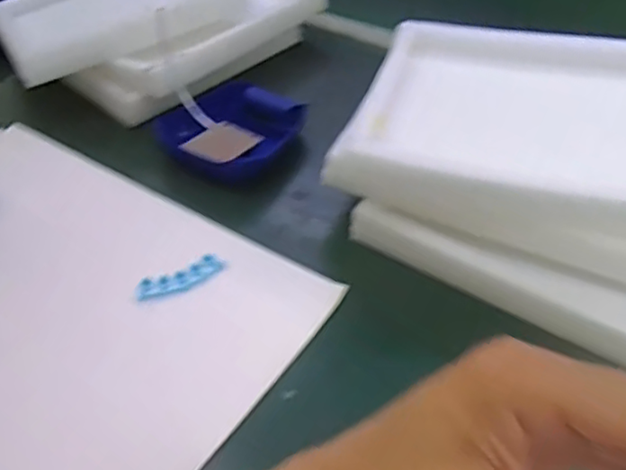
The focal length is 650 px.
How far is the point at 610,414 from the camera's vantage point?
21.1 cm

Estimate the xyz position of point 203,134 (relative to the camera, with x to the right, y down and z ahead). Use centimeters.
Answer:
(-14.8, -13.5, 86.0)

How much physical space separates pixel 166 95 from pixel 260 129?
0.139 m

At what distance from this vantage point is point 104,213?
0.888 metres

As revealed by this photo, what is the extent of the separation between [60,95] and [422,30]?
48.9cm

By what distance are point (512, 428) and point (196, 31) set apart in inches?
33.53

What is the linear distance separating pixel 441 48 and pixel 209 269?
1.287 ft

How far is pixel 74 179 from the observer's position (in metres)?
0.863

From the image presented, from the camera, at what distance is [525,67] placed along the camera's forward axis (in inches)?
30.90

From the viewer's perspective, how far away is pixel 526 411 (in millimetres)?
217

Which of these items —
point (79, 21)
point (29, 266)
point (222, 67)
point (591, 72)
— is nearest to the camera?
point (591, 72)

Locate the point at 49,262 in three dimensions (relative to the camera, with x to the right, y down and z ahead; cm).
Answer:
(-35.8, 3.7, 86.2)

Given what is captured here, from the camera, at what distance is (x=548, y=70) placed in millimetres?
780

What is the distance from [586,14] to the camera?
1.382m

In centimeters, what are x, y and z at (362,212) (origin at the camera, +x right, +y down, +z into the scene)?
(5.5, -2.5, 73.0)

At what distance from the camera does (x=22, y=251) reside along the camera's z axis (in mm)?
838

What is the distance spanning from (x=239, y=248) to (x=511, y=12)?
2.941 feet

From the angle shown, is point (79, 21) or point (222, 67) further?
point (79, 21)

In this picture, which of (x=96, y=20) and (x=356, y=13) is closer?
(x=96, y=20)

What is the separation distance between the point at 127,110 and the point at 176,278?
33.6 centimetres

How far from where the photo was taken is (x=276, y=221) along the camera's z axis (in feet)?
2.636

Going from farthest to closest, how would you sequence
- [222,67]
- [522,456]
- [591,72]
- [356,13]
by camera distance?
[356,13], [222,67], [591,72], [522,456]

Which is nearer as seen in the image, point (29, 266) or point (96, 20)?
point (29, 266)
